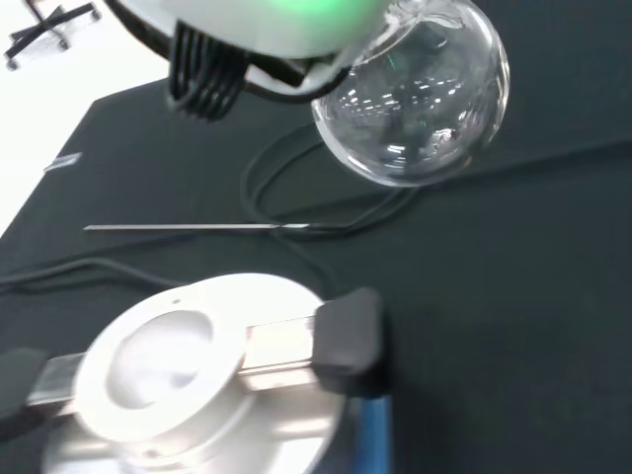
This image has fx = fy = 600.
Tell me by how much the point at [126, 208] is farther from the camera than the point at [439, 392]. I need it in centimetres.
The point at [126, 208] is 24.8 centimetres farther back.
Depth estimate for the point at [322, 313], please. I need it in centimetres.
Estimated at 24.1 centimetres.
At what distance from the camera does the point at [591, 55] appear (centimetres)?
Somewhere near 52.4 centimetres.
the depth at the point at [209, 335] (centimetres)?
About 25.7 centimetres from the camera.
